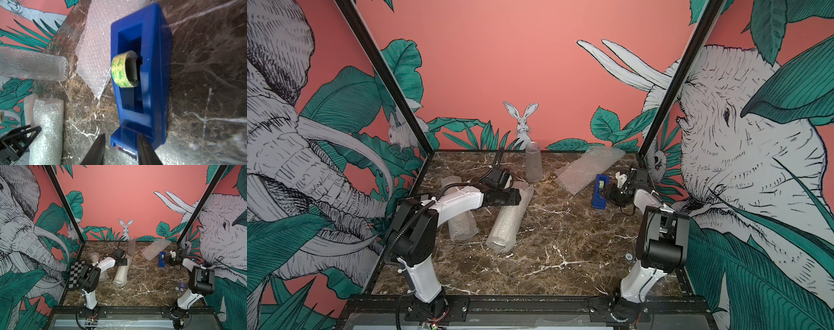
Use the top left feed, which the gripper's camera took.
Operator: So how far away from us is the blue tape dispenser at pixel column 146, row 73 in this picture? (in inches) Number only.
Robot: 3.5
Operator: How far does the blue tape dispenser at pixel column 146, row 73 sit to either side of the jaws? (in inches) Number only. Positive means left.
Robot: -1.0
